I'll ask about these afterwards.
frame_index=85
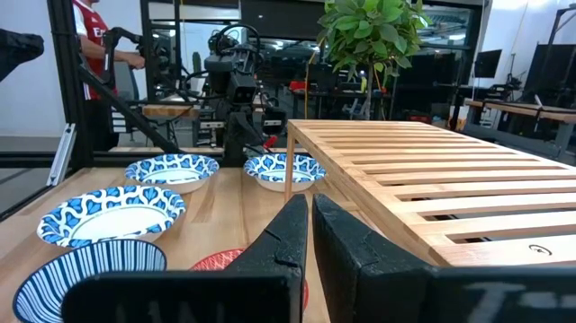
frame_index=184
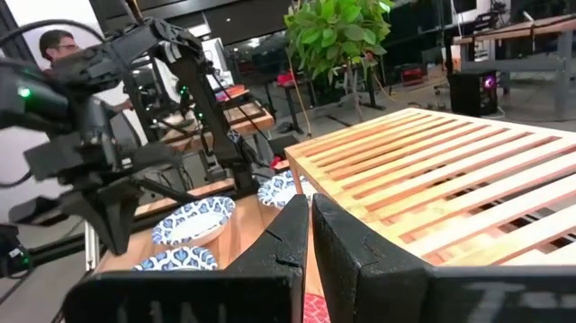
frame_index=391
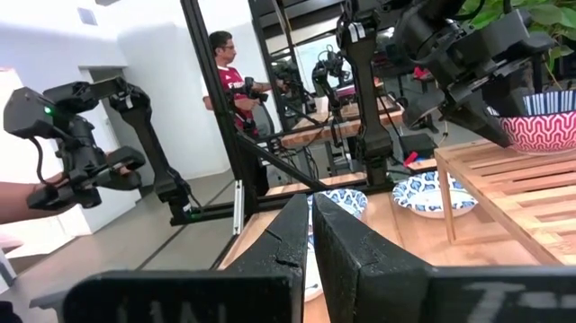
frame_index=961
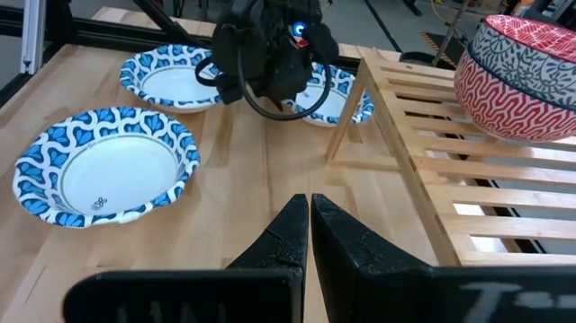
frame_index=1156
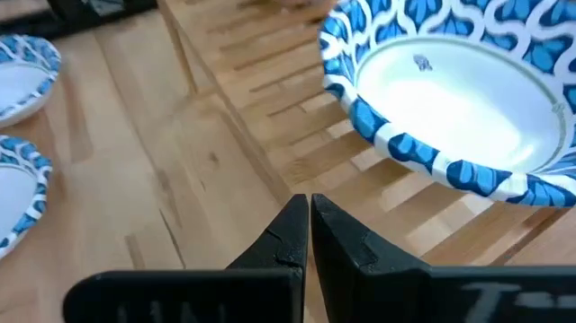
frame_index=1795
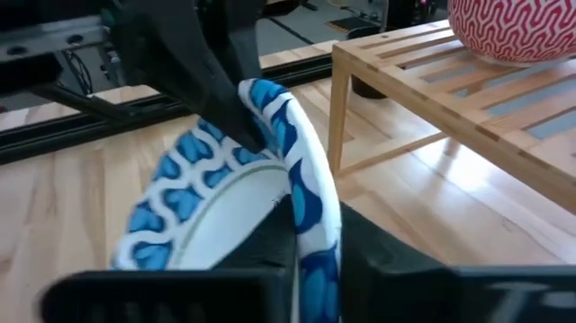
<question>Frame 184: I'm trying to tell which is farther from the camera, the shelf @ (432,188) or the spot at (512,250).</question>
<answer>Of the shelf @ (432,188) and the spot at (512,250), the one with the larger depth is the shelf @ (432,188).</answer>
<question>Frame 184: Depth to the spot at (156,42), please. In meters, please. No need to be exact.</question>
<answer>In camera coordinates, the spot at (156,42) has a depth of 0.52 metres.</answer>
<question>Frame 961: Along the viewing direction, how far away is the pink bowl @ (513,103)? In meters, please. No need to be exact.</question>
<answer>Measured from the camera, the pink bowl @ (513,103) is 0.23 metres away.</answer>
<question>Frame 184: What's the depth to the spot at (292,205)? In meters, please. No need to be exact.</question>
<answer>The depth at the spot at (292,205) is 0.09 metres.</answer>
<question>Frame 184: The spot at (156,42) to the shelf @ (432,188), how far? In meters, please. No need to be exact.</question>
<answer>The shelf @ (432,188) lies at a distance from the spot at (156,42) of about 0.50 metres.</answer>
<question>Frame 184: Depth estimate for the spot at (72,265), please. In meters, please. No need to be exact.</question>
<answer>The spot at (72,265) lies at roughly 0.67 metres from the camera.</answer>
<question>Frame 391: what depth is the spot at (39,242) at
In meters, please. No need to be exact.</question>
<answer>Seen from the camera, the spot at (39,242) lies at a depth of 3.45 metres.</answer>
